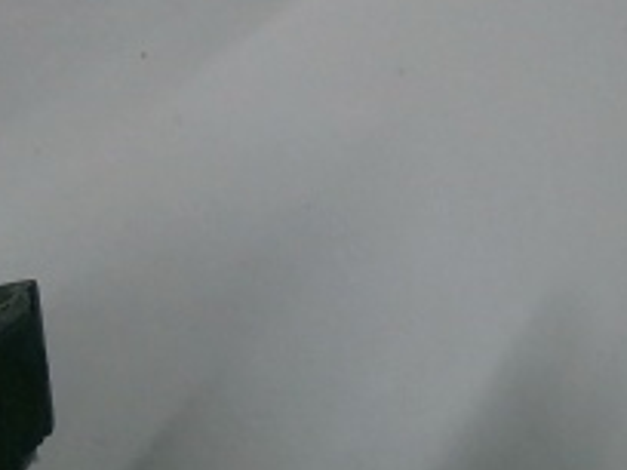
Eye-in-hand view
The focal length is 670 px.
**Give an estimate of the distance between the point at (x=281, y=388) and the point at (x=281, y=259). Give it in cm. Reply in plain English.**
Straight-line distance, the point at (x=281, y=388) to the point at (x=281, y=259): 2.9 cm.

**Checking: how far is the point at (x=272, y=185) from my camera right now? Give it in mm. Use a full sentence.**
In this image, the depth of the point at (x=272, y=185) is roughly 153 mm.

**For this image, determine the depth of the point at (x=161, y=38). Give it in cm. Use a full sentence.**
The estimated depth of the point at (x=161, y=38) from the camera is 17.8 cm.

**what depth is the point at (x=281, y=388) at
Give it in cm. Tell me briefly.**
The point at (x=281, y=388) sits 12.6 cm from the camera.

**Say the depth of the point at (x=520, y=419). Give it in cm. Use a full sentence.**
Measured from the camera, the point at (x=520, y=419) is 12.6 cm away.

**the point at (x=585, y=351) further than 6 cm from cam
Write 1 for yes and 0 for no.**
1

